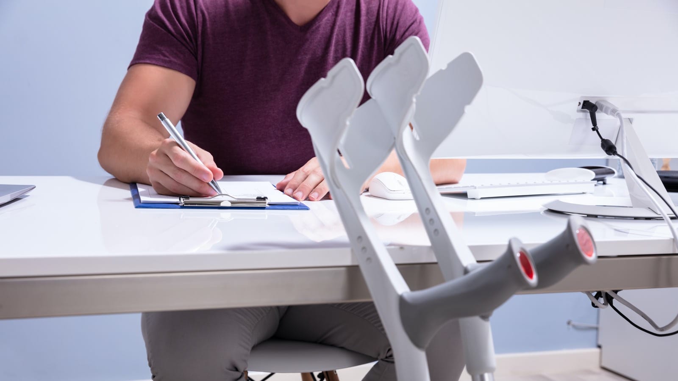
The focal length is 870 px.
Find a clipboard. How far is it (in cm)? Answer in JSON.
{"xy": [212, 202], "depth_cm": 110.0}
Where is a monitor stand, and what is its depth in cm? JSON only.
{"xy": [634, 190], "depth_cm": 114.2}
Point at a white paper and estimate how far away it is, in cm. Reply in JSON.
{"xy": [229, 189], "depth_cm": 123.0}
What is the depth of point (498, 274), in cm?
72.8
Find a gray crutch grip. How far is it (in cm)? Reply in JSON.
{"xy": [466, 294], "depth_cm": 75.2}
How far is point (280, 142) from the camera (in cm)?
177.6
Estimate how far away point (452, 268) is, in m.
0.85
